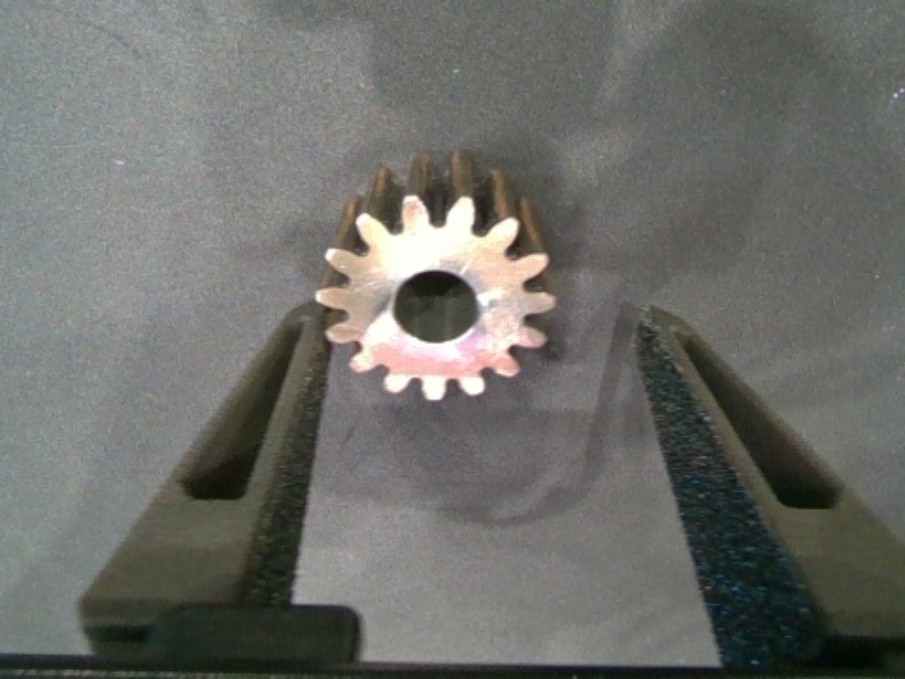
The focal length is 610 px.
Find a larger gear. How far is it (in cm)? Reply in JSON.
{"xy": [427, 255], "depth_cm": 10.0}
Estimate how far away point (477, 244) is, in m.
0.099
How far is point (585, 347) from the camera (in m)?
0.144
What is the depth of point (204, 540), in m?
0.071
